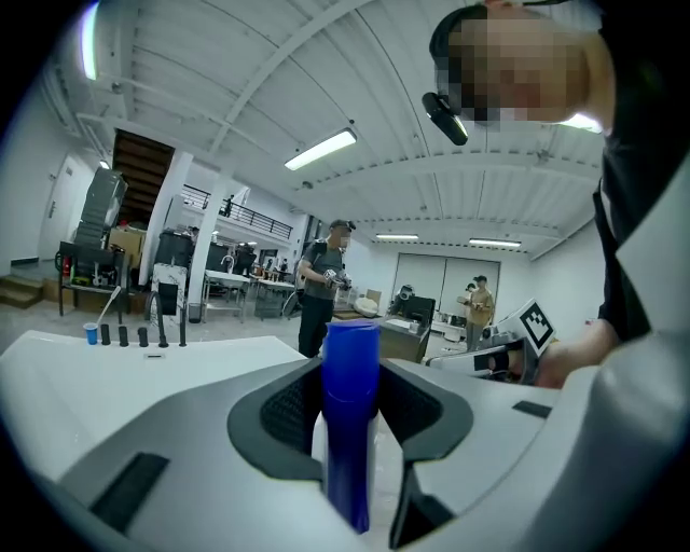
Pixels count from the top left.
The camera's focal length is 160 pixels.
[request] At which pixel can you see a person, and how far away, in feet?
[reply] (x=323, y=286), 5.2 ft
